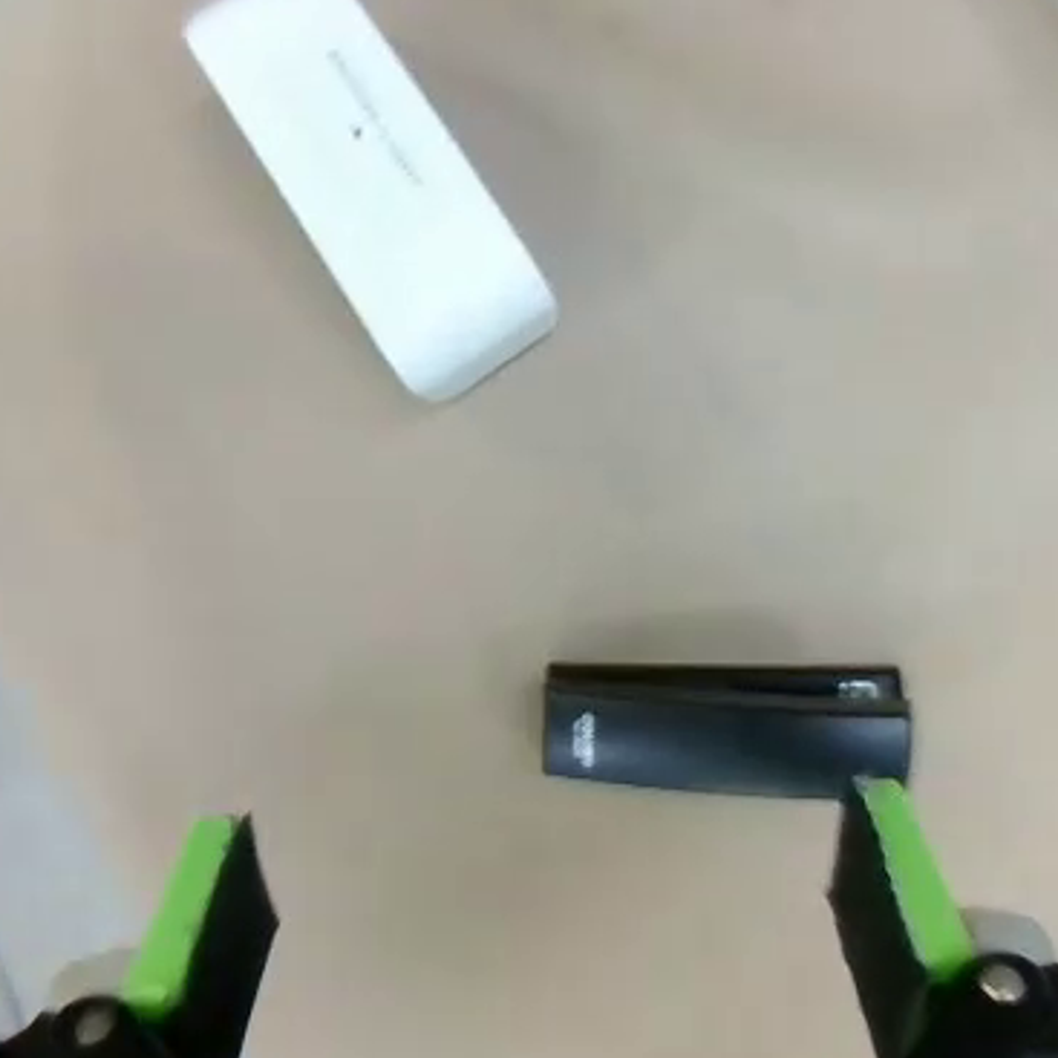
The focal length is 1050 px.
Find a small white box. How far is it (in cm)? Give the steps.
Pixel: (448, 295)
Edge pixels: (301, 221), (442, 127)
Apparent span = sqrt((442 - 301)^2 + (221 - 127)^2) = 169 px
True span: about 4.7 cm
Depth = focal length * true span / apparent span = 1050 * 4.7 / 169 = 29.2 cm
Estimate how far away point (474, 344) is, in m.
0.283
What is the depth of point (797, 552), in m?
0.337
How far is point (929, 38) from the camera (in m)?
0.319
